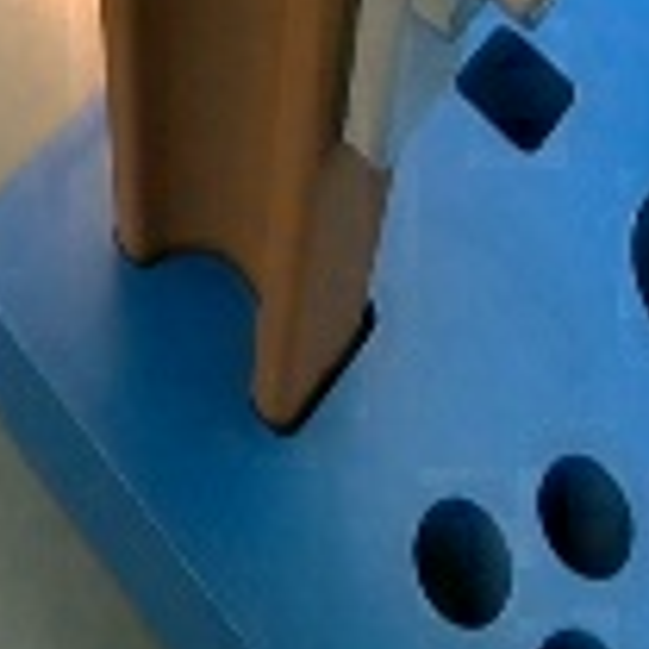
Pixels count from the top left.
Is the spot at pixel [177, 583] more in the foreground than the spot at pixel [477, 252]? Yes
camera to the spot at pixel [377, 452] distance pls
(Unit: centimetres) About 19.2 cm
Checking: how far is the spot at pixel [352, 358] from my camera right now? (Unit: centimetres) About 19.9 cm
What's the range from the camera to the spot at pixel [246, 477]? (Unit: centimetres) About 18.5 cm
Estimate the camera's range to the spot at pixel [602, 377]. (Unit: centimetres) About 20.8 cm
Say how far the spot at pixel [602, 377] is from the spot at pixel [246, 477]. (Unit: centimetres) About 7.5 cm
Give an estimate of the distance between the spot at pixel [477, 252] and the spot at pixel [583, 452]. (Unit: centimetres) About 3.7 cm
